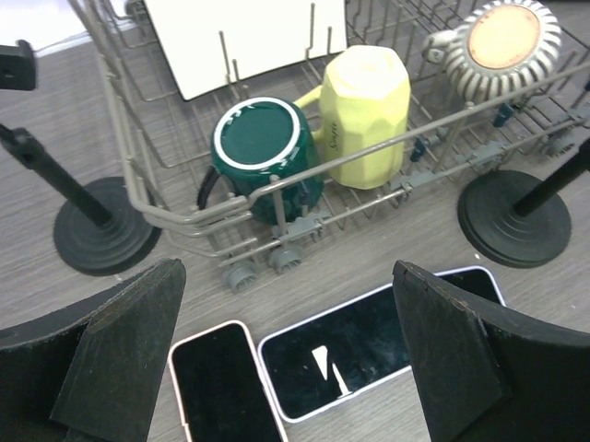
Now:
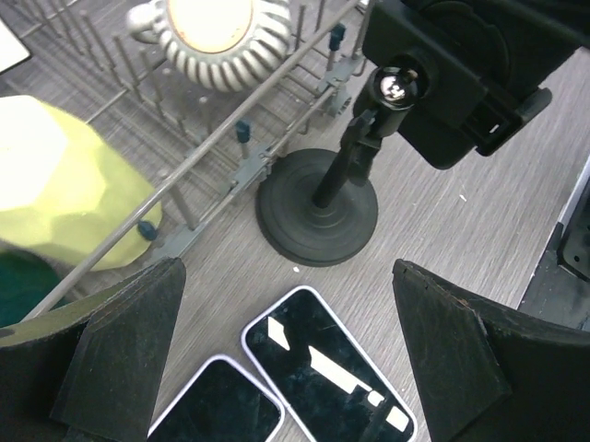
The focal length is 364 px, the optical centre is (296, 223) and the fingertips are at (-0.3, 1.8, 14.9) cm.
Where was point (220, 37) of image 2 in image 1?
[501, 58]
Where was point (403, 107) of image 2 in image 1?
out of view
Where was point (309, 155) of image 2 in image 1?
[520, 176]
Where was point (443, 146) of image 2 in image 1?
out of view
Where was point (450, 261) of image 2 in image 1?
out of view
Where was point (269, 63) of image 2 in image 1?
[527, 87]
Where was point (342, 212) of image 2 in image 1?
[536, 225]
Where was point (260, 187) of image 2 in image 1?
[469, 185]
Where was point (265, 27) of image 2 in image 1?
[538, 58]
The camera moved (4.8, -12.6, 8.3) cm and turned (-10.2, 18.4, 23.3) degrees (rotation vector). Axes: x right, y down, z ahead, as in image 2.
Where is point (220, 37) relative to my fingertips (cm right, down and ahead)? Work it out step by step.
Same point in image 1: (501, 58)
Lens distortion: small
Corrected for the turn = (501, 58) rotated by (10.2, -18.4, -23.3) degrees = (291, -55)
Disparity in y = -55 - 37 = -92 px
Pixels from centre = -55 - 223 = -278 px
Depth = (focal length × move down - pixels from centre × move ahead) / disparity = (364 × (-12.6) - (-278) × 8.3) / (-92) = (-4586.4 - (-2307.4)) / (-92) = -2279 / (-92) = 24.8 cm
Right of the camera = (x - centre x) × depth / focal length = (220 - 296) × 24.8 / 364 = -5.2 cm
Down from the camera = (y - centre y) × depth / focal length = (37 - 223) × 24.8 / 364 = -12.7 cm
Offset = (right, down, depth) - fingertips = (-5.2, -12.7, 24.8) - (-0.3, 1.8, 14.9) = (-4.9, -14.5, 9.9) cm
Would the fingertips close on that exact spot? no
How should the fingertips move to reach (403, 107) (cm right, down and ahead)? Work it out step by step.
Same point in image 1: out of view, so can't triangulate
Estimated depth ≈ 16.9 cm
Right of the camera = (x - centre x) × depth / focal length = (403 - 296) × 16.9 / 364 = 5.0 cm
Down from the camera = (y - centre y) × depth / focal length = (107 - 223) × 16.9 / 364 = -5.4 cm
Offset = (right, down, depth) - fingertips = (5.0, -5.4, 16.9) - (-0.3, 1.8, 14.9) = (5.3, -7.2, 2.0) cm
Would the fingertips close on that exact spot? no
